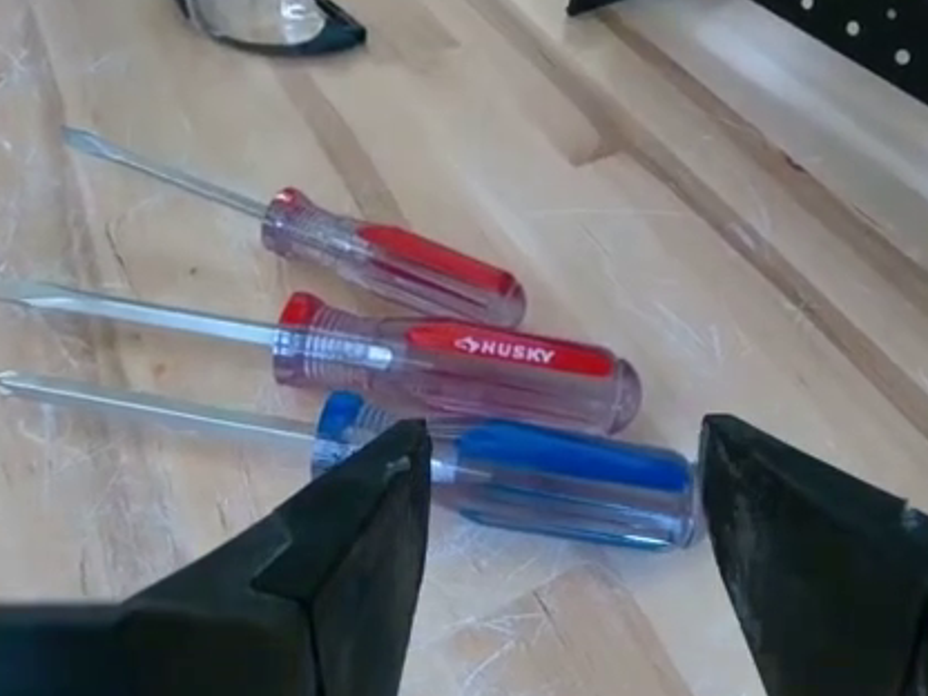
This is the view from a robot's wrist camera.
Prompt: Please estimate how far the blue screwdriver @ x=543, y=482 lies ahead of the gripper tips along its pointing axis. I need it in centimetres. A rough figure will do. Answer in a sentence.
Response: The along-axis distance from the fingertips to the blue screwdriver @ x=543, y=482 works out to 7cm.

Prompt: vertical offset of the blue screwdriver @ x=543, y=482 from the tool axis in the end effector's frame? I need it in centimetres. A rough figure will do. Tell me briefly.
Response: It's 5cm down in the gripper's frame.

